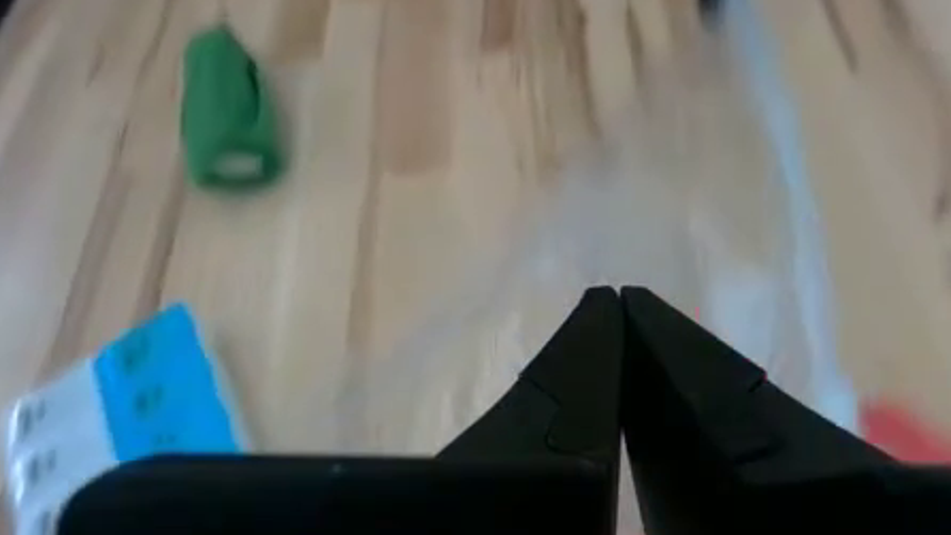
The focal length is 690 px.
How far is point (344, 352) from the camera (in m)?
0.33
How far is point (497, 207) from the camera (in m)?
0.36
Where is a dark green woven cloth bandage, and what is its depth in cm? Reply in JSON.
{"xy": [233, 146], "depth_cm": 37.4}
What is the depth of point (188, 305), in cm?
36.1
